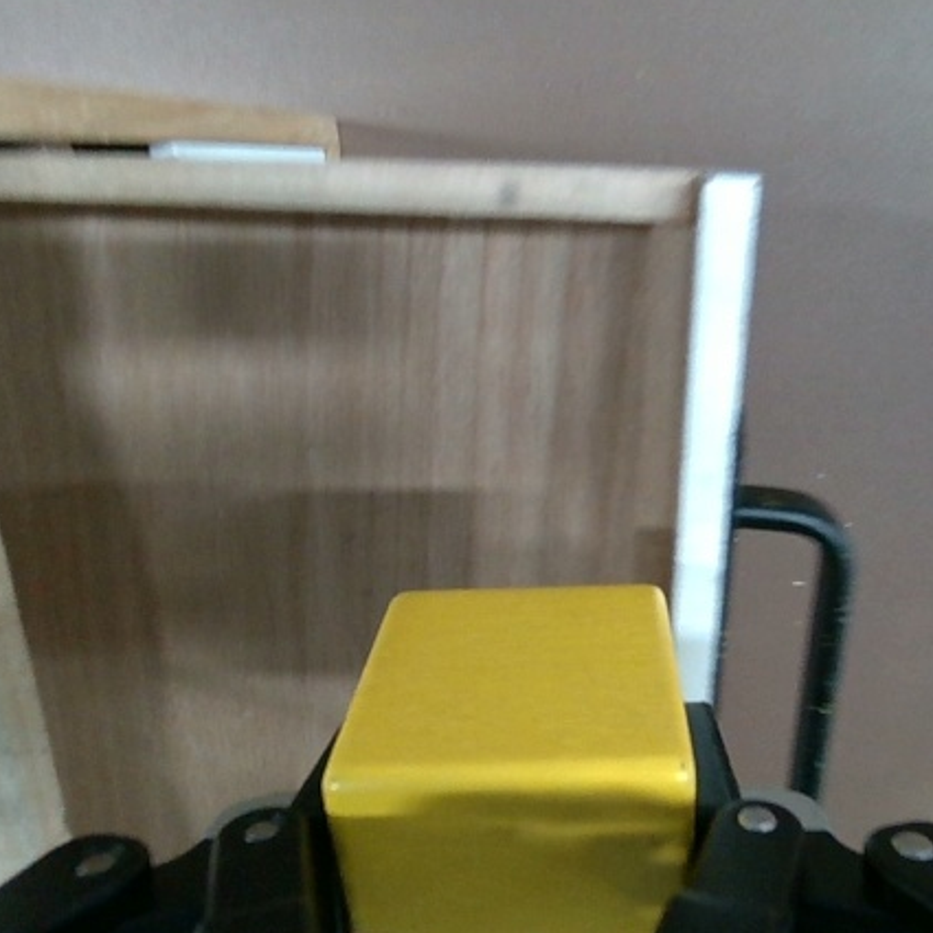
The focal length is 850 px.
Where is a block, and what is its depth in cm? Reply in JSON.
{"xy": [516, 758], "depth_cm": 12.4}
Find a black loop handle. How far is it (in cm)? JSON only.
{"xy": [824, 606], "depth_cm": 20.7}
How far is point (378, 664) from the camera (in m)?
0.147
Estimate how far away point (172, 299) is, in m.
0.180
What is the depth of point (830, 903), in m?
0.104
